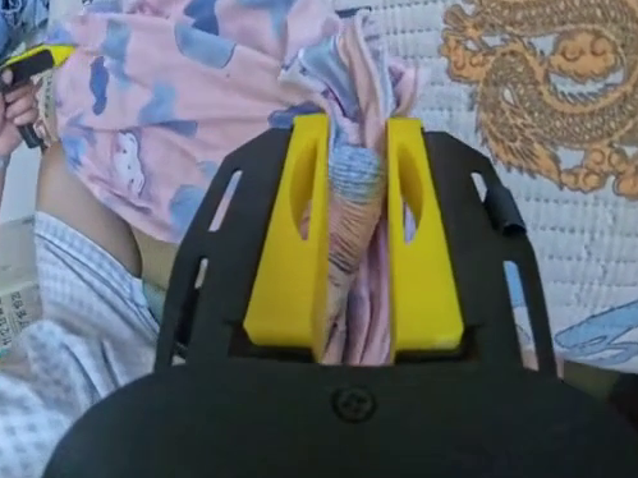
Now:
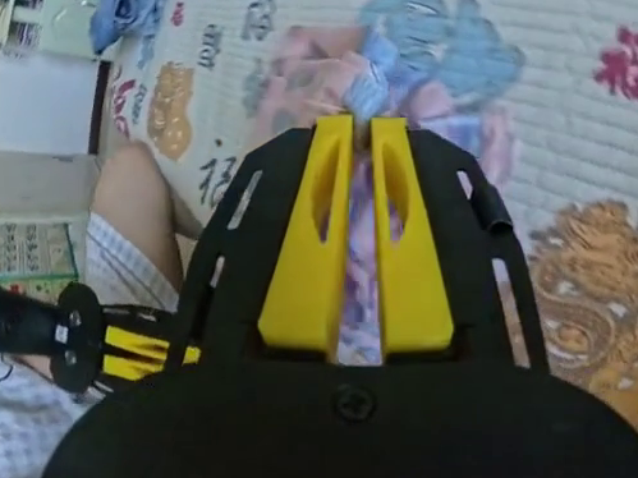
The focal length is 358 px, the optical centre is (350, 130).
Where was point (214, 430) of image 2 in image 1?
on the gripper
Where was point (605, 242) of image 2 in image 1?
out of view
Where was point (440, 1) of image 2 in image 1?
out of view
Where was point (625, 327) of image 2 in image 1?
out of view
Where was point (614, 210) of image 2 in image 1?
out of view
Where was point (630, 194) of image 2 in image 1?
out of view
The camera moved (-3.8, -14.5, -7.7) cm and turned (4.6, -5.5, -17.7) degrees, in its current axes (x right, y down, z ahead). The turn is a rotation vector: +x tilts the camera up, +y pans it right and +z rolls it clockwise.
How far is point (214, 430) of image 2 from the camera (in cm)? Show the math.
Same point in image 1: it moves with the camera, so can't triangulate
Depth ~ 4.0 cm
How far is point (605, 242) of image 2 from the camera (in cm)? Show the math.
Same point in image 1: out of view, so can't triangulate
Depth ~ 20.6 cm
